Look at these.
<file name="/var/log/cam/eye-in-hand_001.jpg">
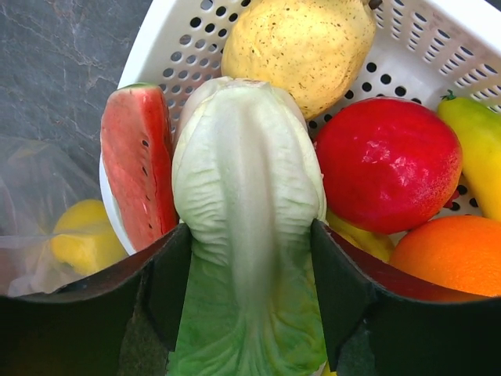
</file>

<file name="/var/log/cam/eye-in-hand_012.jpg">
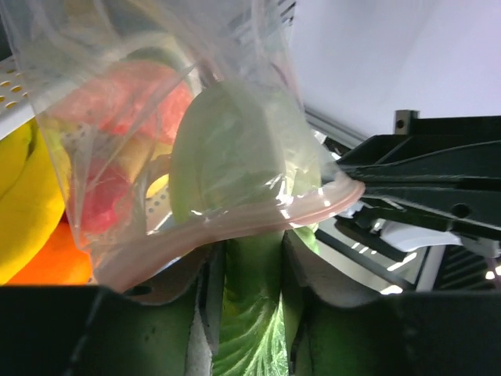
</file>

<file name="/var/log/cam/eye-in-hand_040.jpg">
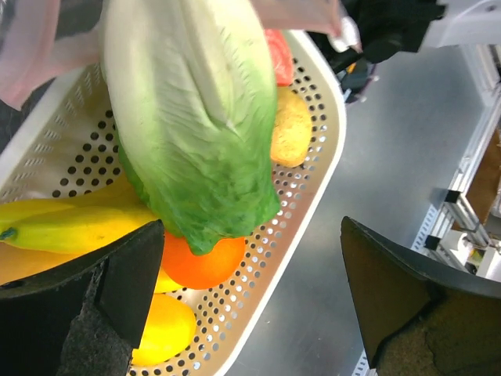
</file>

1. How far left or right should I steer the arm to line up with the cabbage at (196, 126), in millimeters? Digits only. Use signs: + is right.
-27
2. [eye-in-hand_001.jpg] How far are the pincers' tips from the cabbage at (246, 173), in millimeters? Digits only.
40
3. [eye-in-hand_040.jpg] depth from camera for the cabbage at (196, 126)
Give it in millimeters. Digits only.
154
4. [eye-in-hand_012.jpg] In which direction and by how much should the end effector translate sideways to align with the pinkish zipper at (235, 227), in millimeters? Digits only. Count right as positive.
-6
